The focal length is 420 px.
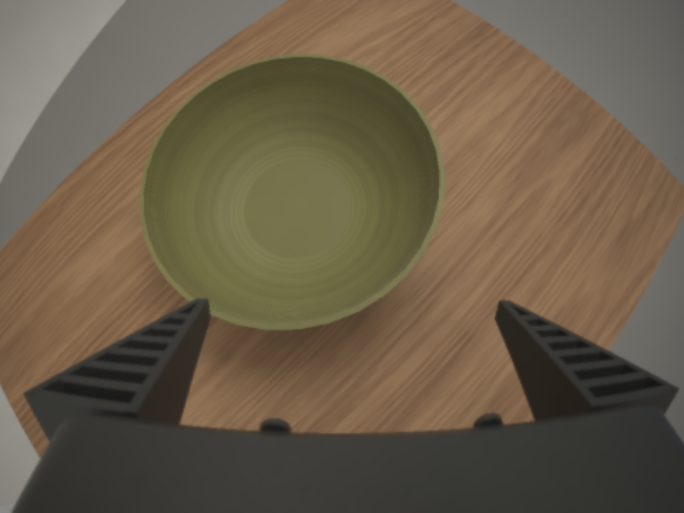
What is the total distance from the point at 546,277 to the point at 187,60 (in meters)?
0.352

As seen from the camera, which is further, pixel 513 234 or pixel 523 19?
pixel 523 19

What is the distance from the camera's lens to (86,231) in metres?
0.291

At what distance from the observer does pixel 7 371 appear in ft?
0.846

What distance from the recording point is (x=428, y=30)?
0.337 m

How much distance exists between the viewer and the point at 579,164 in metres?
0.293

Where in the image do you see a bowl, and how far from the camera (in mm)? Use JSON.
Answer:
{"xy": [292, 191], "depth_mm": 289}

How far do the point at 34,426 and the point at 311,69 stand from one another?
342mm

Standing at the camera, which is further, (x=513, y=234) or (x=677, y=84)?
(x=677, y=84)

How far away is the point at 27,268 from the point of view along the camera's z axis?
0.931 ft

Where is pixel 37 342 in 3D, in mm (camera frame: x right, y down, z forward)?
(-240, 69, 265)

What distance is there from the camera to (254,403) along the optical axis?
0.251 metres

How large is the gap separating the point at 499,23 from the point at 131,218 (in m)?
0.374

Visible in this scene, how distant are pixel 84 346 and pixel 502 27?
45.4cm

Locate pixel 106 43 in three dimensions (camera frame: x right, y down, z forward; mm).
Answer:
(-249, -231, 357)

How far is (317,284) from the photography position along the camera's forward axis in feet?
0.854

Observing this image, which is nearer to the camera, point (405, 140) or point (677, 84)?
point (405, 140)

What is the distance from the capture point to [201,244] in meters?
0.262
